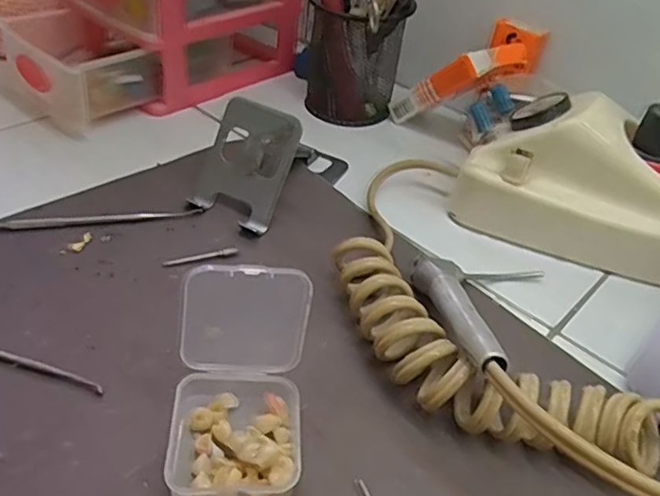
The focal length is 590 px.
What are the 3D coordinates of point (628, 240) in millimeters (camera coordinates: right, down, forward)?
(187, -5, 378)

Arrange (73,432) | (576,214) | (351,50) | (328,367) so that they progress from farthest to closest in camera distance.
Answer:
1. (351,50)
2. (576,214)
3. (328,367)
4. (73,432)

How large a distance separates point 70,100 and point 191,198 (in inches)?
5.57

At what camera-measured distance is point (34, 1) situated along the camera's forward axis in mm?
493

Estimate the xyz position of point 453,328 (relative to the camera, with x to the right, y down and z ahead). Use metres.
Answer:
(0.061, 0.040, 0.295)

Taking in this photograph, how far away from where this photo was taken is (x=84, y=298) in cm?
31.6

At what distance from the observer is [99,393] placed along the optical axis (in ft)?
0.903

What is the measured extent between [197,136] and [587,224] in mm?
285

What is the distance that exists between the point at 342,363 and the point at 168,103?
295 mm

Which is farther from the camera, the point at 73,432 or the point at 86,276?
the point at 86,276

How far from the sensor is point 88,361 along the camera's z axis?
0.938 feet

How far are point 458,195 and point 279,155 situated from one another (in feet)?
0.424

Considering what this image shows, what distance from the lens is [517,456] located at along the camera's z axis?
0.930ft

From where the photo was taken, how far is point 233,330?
268 mm

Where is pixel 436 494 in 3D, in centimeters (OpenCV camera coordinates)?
(4.7, 10.9, 26.6)

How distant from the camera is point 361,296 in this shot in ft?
1.032

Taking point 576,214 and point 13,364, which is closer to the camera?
point 13,364

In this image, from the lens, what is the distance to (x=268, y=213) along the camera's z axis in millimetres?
386

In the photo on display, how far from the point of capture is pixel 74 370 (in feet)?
0.929

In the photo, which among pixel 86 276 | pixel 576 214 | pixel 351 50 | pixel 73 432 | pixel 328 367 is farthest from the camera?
pixel 351 50

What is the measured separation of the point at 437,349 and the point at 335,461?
70mm

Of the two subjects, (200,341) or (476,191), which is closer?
(200,341)

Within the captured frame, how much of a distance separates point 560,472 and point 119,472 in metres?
0.199
